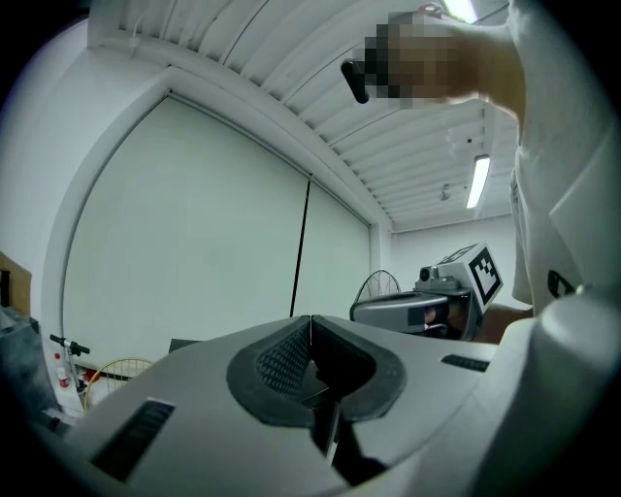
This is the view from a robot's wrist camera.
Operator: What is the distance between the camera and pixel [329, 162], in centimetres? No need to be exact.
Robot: 164cm.
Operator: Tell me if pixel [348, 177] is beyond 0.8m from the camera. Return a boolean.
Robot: True
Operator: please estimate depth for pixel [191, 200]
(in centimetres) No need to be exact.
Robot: 81cm.
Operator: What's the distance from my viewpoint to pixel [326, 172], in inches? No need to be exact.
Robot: 65in.
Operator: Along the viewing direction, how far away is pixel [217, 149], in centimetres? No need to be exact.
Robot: 94cm.
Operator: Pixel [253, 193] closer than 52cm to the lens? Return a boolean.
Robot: False
